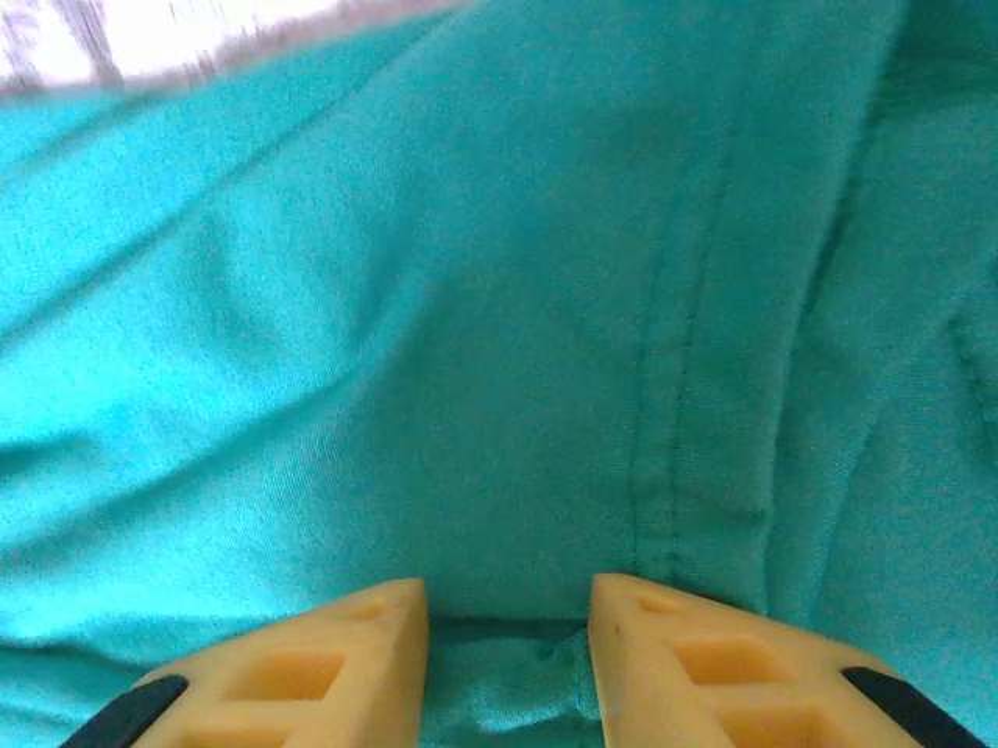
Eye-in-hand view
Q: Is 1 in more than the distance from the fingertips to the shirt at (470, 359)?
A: no
